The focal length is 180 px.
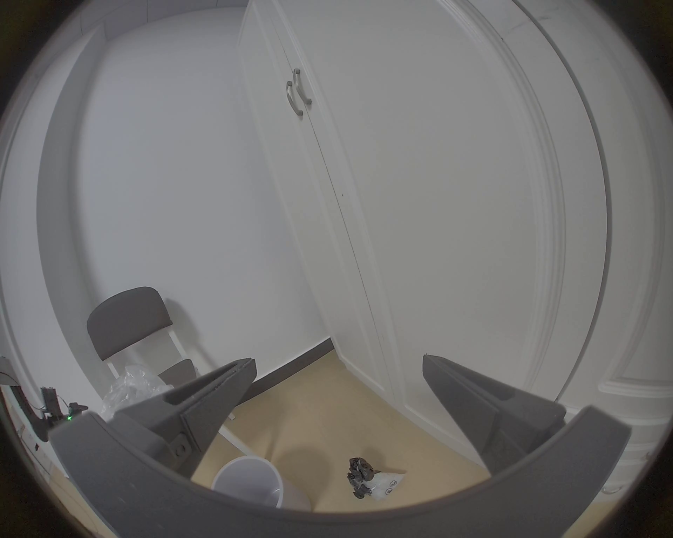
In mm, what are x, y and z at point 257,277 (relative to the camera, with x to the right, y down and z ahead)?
(-393, 40, 852)

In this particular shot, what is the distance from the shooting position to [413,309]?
31.3cm

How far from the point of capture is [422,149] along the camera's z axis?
0.604 ft

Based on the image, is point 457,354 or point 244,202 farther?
point 244,202

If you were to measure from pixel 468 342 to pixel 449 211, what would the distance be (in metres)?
0.20

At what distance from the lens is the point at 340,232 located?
412 mm

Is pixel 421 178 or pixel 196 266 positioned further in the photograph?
pixel 196 266

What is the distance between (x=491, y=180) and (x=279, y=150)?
0.57m

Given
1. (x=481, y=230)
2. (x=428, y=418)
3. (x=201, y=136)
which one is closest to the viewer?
(x=481, y=230)

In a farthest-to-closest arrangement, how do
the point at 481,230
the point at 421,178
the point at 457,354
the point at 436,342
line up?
the point at 436,342 → the point at 457,354 → the point at 421,178 → the point at 481,230

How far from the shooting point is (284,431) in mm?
612

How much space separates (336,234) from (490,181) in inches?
12.88

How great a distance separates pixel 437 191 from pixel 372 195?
0.12 meters

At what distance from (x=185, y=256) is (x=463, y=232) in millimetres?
968

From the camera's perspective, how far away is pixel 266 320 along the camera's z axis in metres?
0.89

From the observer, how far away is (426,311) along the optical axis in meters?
0.29

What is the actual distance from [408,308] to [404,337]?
85 mm

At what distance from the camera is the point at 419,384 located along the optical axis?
1.256 ft

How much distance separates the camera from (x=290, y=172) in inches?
19.43

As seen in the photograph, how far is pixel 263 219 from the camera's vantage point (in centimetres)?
84.5

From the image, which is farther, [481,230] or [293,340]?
[293,340]

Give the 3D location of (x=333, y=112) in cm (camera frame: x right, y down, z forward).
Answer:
(-0.6, -28.2, 26.4)

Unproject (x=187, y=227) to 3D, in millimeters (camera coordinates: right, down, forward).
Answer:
(-680, -192, 665)
